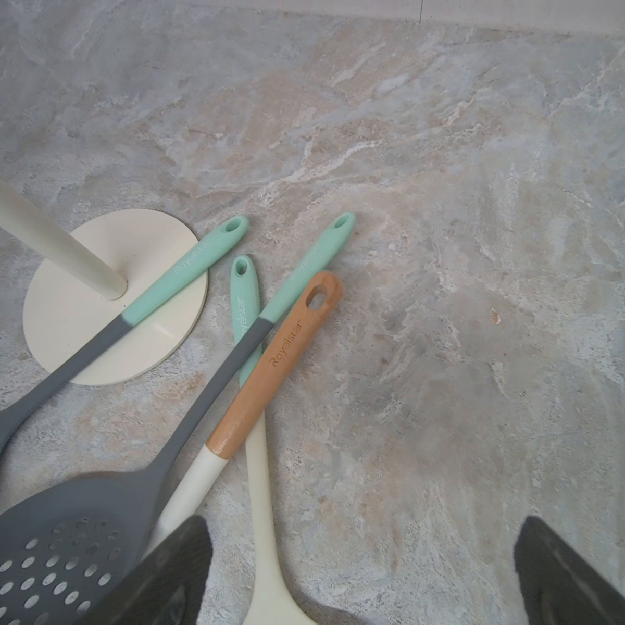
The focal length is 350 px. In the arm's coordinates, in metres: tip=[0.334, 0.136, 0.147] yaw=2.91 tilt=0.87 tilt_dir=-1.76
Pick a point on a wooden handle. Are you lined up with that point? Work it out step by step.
Wooden handle: at (304, 320)
Where the gripper would land, going straight down: (372, 509)
Error right in the image ≈ -0.043 m
Error up in the image ≈ 0.103 m
Image right, in the arm's axes = (cos(yaw), sin(yaw)) = (cos(2.91), sin(2.91)) = (-0.973, 0.230)
Image up, in the arm's axes = (-sin(yaw), cos(yaw)) = (-0.230, -0.973)
Move = error right × image right + error up × image up = -0.043 × (-0.973, 0.230) + 0.103 × (-0.230, -0.973) = (0.018, -0.110) m
New position = tip + move = (0.334, 0.136) + (0.018, -0.110) = (0.352, 0.026) m
Length of the move = √(0.018² + (-0.110)²) = 0.111 m
Lined up (within 0.02 m)? 0.111 ≥ 0.02, so no
